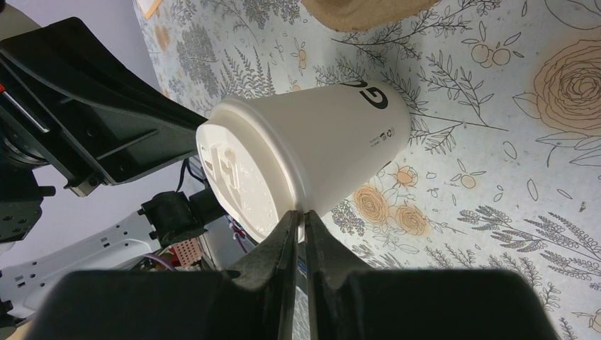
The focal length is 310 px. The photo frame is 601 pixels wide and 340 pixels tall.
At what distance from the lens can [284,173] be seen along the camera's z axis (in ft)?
0.47

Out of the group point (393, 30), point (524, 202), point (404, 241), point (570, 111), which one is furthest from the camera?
point (404, 241)

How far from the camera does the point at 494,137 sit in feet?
0.56

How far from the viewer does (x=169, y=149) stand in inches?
7.92

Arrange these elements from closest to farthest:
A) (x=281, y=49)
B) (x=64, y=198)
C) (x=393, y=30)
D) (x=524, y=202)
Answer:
(x=524, y=202), (x=393, y=30), (x=281, y=49), (x=64, y=198)

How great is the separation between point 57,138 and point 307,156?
6.74 inches

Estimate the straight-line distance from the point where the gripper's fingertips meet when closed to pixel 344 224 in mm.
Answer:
184

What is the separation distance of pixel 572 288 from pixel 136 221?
532 mm

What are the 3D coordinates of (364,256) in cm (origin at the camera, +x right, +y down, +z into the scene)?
(6.4, 8.7, 31.9)

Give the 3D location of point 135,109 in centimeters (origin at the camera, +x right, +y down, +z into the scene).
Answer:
(-10.2, -3.9, 18.5)

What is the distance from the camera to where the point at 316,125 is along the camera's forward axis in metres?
0.16

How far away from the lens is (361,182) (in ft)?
0.61

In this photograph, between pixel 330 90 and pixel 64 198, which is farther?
pixel 64 198

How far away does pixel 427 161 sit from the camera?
0.21m

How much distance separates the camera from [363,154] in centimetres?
17.6

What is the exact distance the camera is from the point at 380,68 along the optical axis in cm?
21.1

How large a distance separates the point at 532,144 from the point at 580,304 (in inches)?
3.82

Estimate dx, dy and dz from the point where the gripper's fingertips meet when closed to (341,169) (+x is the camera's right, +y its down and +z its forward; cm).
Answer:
(2.1, -2.0, 1.5)

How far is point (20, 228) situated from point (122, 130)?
184 millimetres

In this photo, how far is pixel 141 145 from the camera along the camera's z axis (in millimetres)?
202

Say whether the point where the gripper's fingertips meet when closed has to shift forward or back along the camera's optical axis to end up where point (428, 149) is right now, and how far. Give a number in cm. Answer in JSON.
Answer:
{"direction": "forward", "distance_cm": 5.8}

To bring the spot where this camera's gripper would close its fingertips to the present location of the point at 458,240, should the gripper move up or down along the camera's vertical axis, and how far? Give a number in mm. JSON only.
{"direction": "down", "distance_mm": 29}

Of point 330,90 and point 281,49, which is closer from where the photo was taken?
point 330,90

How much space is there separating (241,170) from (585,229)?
178mm

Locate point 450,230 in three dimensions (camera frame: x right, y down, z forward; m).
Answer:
(0.106, 0.041, 0.220)

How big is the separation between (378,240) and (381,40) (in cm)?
17.6

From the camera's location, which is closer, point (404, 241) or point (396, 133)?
point (396, 133)
